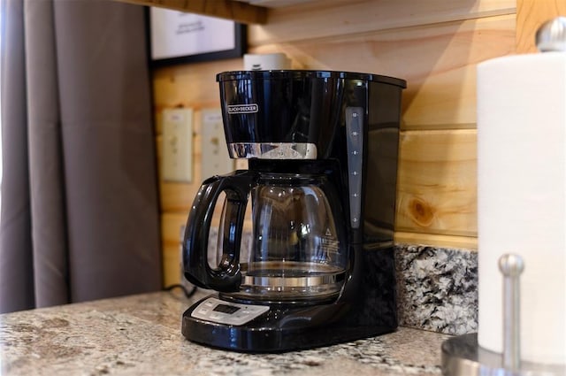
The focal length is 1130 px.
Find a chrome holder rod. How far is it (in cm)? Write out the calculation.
Location: (511, 310)
Opposite edges: (511, 254), (512, 371)
Apparent size = sqrt((512 - 511)^2 + (371 - 254)^2) = 117 px
Physical size: about 11.9 cm
Distance = focal length * physical size / apparent size = 1130 * 11.9 / 117 = 114.9 cm
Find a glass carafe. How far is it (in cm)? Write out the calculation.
Location: (271, 241)
Opposite edges: (187, 234), (344, 244)
Apparent size = sqrt((344 - 187)^2 + (244 - 234)^2) = 157 px
Physical size: about 19.3 cm
Distance = focal length * physical size / apparent size = 1130 * 19.3 / 157 = 138.9 cm
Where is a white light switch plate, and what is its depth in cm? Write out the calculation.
Location: (177, 145)
Opposite edges: (177, 180), (178, 109)
Apparent size = sqrt((178 - 177)^2 + (180 - 109)^2) = 71 px
Physical size: about 11.5 cm
Distance = focal length * physical size / apparent size = 1130 * 11.5 / 71 = 183.0 cm
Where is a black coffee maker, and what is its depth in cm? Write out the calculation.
Location: (299, 214)
Opposite edges: (267, 349), (328, 71)
Apparent size = sqrt((328 - 267)^2 + (349 - 71)^2) = 285 px
Physical size: about 34.7 cm
Distance = focal length * physical size / apparent size = 1130 * 34.7 / 285 = 137.6 cm
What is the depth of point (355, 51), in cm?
153.3
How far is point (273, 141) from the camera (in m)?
1.328
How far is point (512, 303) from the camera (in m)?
1.152
